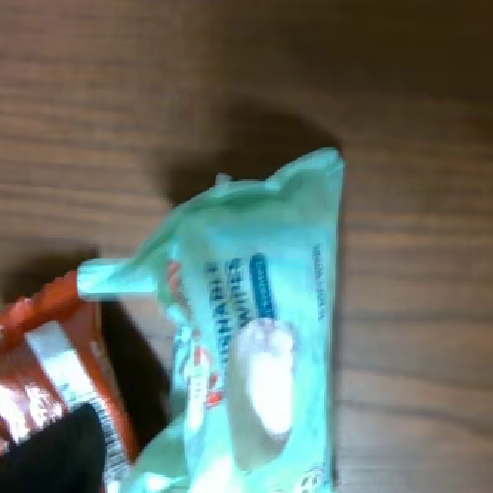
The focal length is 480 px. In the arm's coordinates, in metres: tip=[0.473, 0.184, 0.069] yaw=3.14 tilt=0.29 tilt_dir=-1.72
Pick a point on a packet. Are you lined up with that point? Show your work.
Packet: at (19, 367)
Where the gripper would land: (313, 363)
Offset right in the image: about -0.086 m
Offset up in the image: about -0.003 m
Image right, in the arm's axes = (cos(yaw), sin(yaw)) = (cos(3.14), sin(3.14)) = (-1.000, 0.002)
Image up, in the arm's axes = (-sin(yaw), cos(yaw)) = (-0.002, -1.000)
Move = offset right * image right + offset up * image up = -0.086 * (-1.000, 0.002) + (-0.003) * (-0.002, -1.000) = (0.086, 0.003) m
Goal = tip + move = (0.473, 0.184) + (0.086, 0.003) = (0.559, 0.187) m
Length of the move = sqrt(0.086^2 + 0.003^2) = 0.086 m
Lined up (within 0.02 m)? 0.086 >= 0.02, so no
